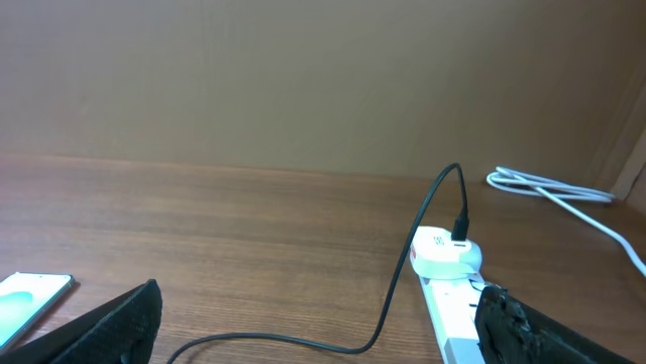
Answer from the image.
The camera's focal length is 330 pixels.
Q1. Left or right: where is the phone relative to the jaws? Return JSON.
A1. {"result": "left"}

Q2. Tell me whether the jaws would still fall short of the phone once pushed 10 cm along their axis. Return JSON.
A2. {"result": true}

